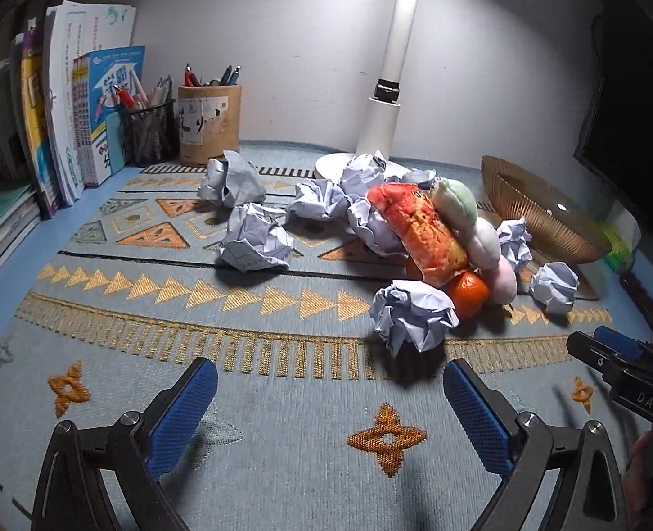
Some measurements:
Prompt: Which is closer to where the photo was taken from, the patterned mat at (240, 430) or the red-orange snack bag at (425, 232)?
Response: patterned mat

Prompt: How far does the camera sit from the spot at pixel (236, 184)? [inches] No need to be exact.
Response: 10

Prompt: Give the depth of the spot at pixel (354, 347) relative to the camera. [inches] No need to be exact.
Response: 7

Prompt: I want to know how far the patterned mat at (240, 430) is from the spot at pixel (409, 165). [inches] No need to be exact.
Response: 18

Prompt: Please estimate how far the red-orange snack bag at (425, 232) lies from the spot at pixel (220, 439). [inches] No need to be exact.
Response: 7

